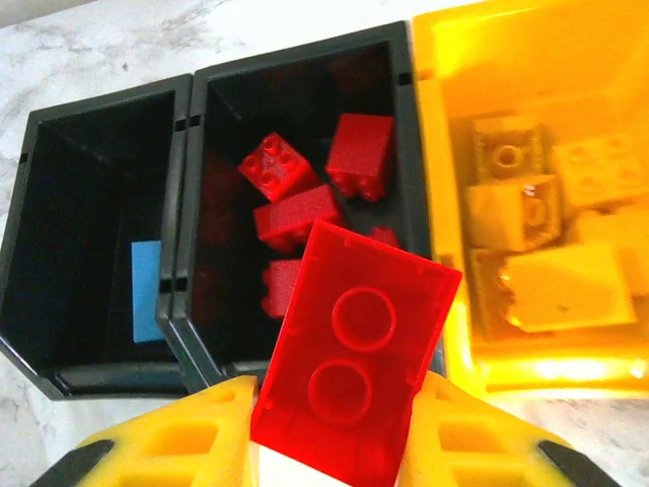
What depth would a depth sensor at the camera report for the surface at (x=187, y=115)? In cm, please. Just the number. 22
Say which is nearer to the lens: the surface at (x=204, y=226) or the surface at (x=157, y=194). surface at (x=204, y=226)
distance from the surface at (x=517, y=90) to the surface at (x=22, y=227)? In cm, please. Just the number. 30
is the camera less than 4 cm away from the surface at (x=411, y=301)
Write 1 for yes and 0 for no. 0
What's the distance between the surface at (x=204, y=226) and the surface at (x=411, y=301)? In cm, please. Just the number. 15
How much distance separates the camera from the surface at (x=22, y=227)? In cm, please. Just the number. 23
More than 42 cm between the camera and the surface at (x=517, y=90)? Write 1 for yes and 0 for no. 0
